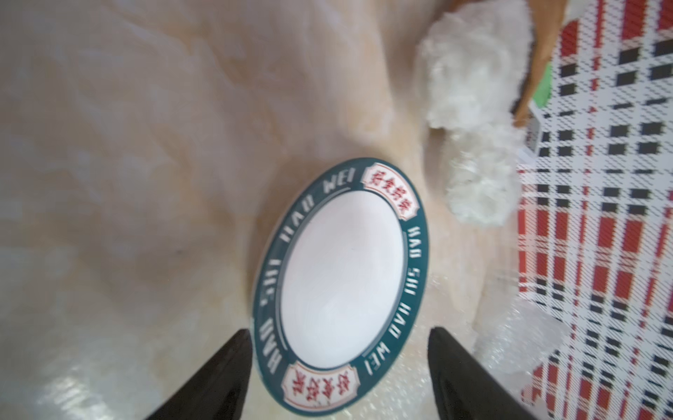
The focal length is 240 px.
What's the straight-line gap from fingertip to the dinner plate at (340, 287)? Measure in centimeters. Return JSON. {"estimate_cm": 9.3}
